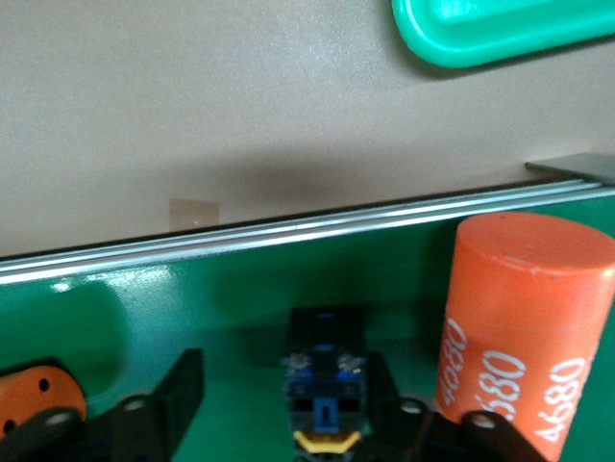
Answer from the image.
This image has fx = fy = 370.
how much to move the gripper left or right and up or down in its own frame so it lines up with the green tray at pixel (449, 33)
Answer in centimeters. right 7.6, up 15.1
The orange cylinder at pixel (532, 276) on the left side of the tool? no
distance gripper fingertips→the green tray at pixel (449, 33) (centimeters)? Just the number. 17.1
